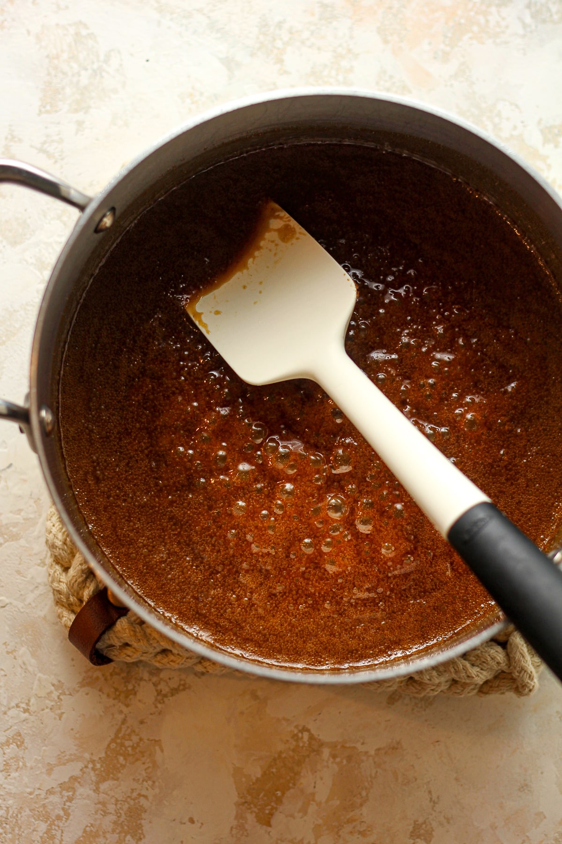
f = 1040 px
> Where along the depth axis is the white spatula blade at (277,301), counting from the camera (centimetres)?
~44 cm.
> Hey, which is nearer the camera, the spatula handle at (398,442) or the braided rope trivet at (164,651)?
The spatula handle.
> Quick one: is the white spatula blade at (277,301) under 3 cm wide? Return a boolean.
False
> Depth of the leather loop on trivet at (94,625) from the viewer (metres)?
~0.45 m.
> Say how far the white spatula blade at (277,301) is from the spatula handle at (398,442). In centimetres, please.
~9 cm.
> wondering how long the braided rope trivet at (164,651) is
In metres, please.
~0.21 m.
